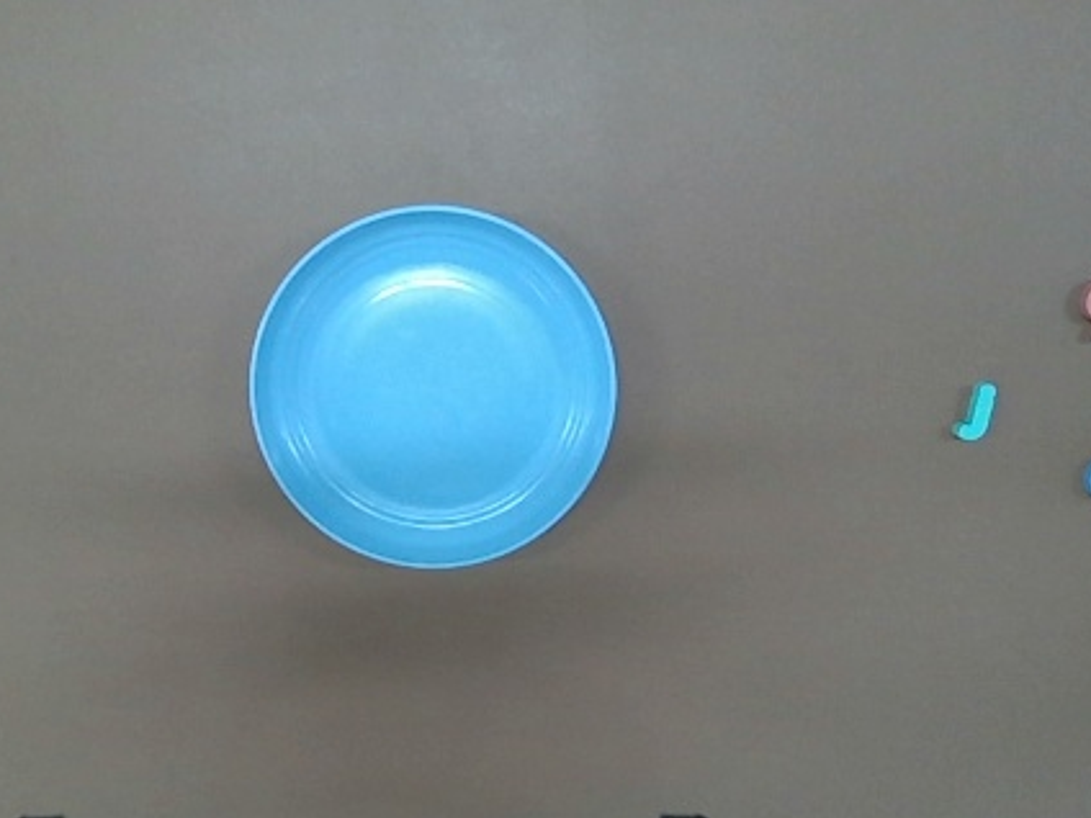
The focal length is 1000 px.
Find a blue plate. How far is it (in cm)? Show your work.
Location: (436, 384)
Edges: (248, 387), (616, 387)
Apparent size = 616 - 248 = 368 px
Real size ~ 19.8 cm
Depth = focal length * real size / apparent size = 1000 * 19.8 / 368 = 53.8 cm
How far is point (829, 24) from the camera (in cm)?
51.8
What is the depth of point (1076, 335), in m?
0.55
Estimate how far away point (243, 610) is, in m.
0.59
